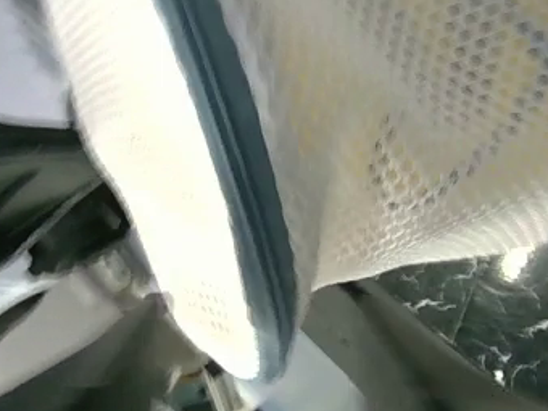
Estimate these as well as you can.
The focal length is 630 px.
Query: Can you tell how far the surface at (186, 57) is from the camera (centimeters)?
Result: 11.8 cm.
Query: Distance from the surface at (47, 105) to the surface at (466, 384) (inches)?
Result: 33.3 in.
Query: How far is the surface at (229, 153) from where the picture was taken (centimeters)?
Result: 12.3 cm.
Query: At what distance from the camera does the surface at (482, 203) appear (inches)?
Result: 6.3 in.
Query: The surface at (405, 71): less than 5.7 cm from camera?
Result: No.
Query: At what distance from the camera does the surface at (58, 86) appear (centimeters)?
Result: 82.4 cm.
